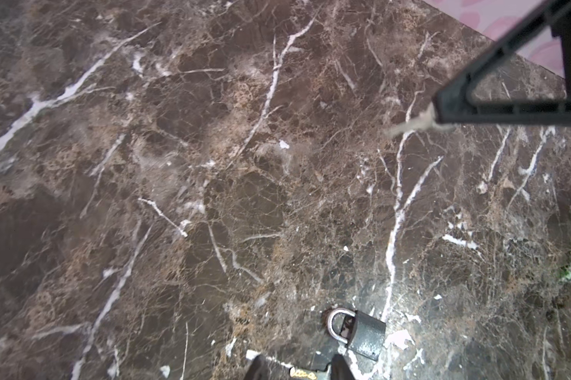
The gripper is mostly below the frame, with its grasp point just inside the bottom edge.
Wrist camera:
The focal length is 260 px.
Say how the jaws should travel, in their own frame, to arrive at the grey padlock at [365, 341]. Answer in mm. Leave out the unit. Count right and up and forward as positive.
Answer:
62, -102, 97
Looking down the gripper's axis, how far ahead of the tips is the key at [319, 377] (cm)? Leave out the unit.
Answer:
7.8
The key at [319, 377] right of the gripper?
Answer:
yes
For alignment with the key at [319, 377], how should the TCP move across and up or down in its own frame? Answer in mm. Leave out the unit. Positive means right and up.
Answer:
20, -120
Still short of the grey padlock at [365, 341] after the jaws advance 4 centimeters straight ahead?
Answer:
yes
